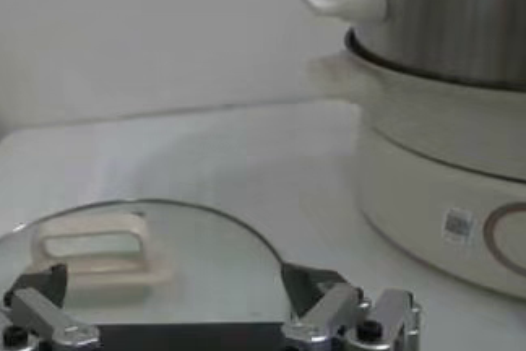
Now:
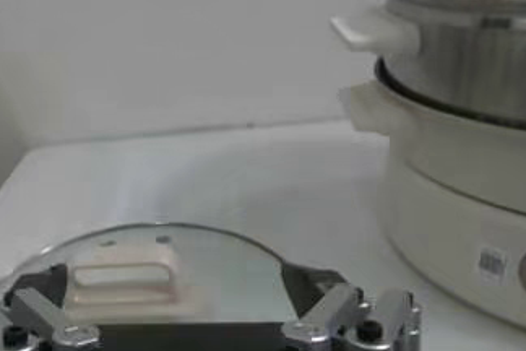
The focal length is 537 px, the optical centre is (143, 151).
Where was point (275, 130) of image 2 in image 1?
[252, 111]
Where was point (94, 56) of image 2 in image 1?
[71, 37]
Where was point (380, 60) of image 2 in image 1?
[351, 32]
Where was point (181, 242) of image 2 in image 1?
[155, 216]
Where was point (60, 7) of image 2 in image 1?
out of view
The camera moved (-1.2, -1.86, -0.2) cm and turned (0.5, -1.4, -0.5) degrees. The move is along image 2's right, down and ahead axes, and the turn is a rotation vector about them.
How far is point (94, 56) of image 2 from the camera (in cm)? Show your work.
In image 1: (71, 37)
Lens distortion: small
Without the rotation = (71, 37) rotated by (-0.5, 1.4, 0.5) degrees = (85, 42)
Disparity in y = 42 - 56 = -14 px
Pixels from centre = 42 - 151 = -109 px
Depth = (focal length * move down - pixels from centre * move ahead) / disparity = (537 * (-1.86) - (-109) * (-0.2)) / (-14) = (-998.82 - 21.8) / (-14) = -1020.62 / (-14) = 72.9 cm
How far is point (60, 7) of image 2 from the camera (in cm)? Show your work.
In image 1: out of view, so can't triangulate
Estimated depth: about 71.3 cm
